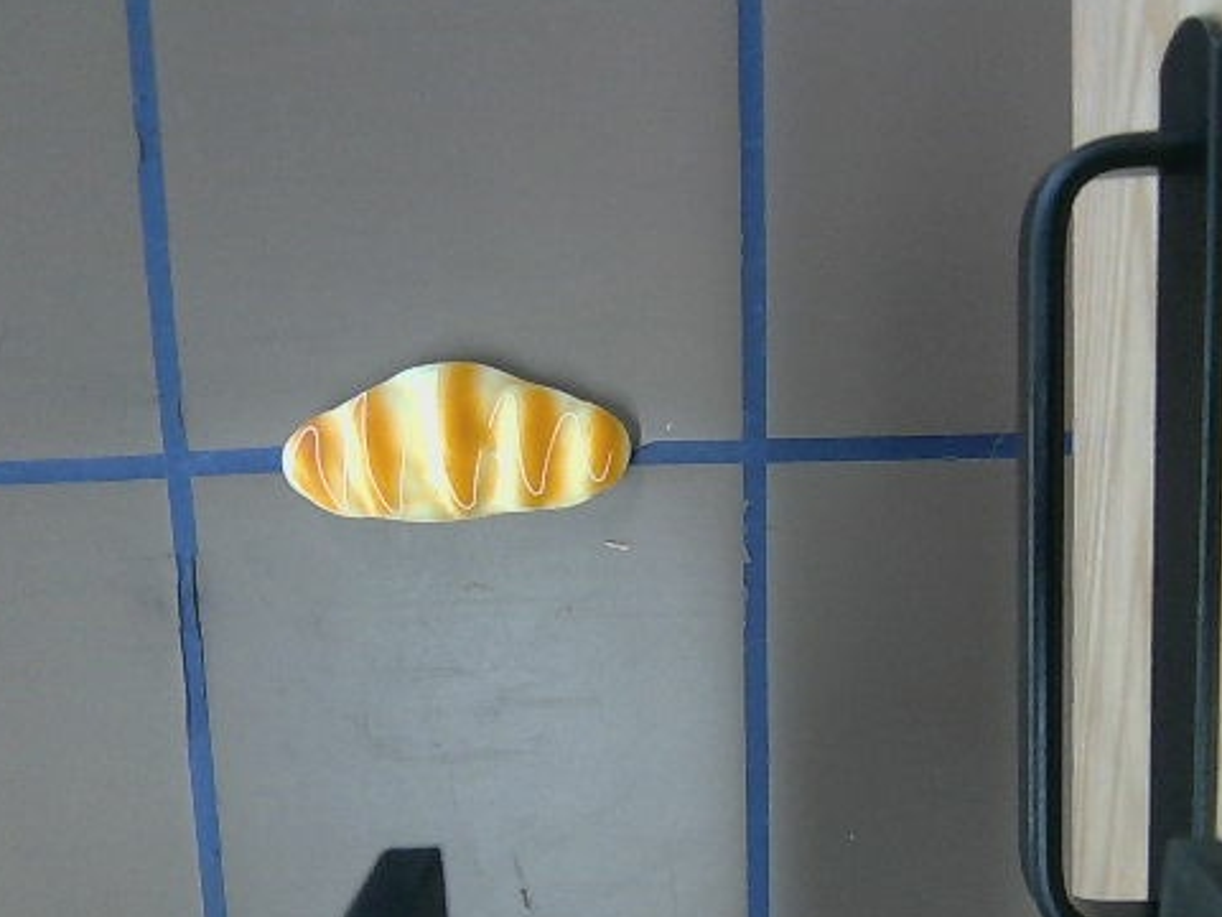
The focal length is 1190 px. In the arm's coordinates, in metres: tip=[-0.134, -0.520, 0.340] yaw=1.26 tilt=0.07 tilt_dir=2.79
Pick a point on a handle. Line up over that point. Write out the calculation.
Handle: at (1187, 149)
Where the gripper would land: (763, 555)
Error right in the picture ≈ 0.078 m
Error up in the picture ≈ 0.108 m
Picture right, in the arm's axes = (cos(yaw), sin(yaw)) = (cos(1.26), sin(1.26)) = (0.306, 0.952)
Picture up, in the arm's axes = (-sin(yaw), cos(yaw)) = (-0.952, 0.306)
Move = error right × picture right + error up × picture up = 0.078 × (0.306, 0.952) + 0.108 × (-0.952, 0.306) = (-0.079, 0.107) m
New position = tip + move = (-0.134, -0.520) + (-0.079, 0.107) = (-0.213, -0.413) m
Length of the move = √((-0.079)² + 0.107²) = 0.133 m
Lined up before moving (within 0.02 m)? 0.133 ≥ 0.02, so no
